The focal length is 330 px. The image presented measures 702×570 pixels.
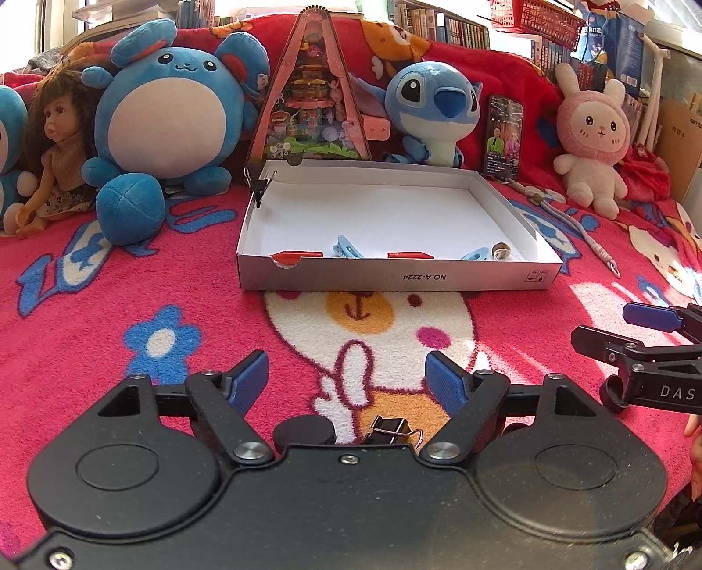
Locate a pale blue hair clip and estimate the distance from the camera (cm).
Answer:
(347, 247), 29.2 cm

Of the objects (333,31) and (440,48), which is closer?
(333,31)

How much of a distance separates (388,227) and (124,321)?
0.903 feet

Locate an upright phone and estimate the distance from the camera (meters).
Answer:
[503, 136], 0.517 meters

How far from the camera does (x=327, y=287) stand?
26.0 cm

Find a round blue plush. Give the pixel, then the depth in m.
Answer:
[167, 118], 0.297 m

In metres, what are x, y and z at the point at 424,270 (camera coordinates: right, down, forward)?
(0.061, -0.004, 0.259)

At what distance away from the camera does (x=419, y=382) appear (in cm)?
20.4

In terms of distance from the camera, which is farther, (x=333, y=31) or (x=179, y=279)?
(x=333, y=31)

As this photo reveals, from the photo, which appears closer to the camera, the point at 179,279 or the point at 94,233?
the point at 179,279

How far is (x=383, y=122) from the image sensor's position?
0.431 m

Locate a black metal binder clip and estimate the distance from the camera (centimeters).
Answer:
(259, 184), 33.6 centimeters

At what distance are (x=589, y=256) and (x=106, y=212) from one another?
0.582 meters

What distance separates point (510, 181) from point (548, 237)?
184 mm

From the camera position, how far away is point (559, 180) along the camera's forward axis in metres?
0.537

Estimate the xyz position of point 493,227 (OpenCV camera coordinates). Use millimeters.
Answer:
(182, -62, 382)

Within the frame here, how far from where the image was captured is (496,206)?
394mm

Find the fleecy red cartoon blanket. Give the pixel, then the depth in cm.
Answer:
(132, 272), 25.6 cm

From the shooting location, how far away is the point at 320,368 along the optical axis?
20.7cm

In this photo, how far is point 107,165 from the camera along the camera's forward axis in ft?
0.977

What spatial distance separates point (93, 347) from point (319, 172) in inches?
13.48

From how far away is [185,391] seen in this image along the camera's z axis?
8.8 cm

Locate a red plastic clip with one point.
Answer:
[299, 255]
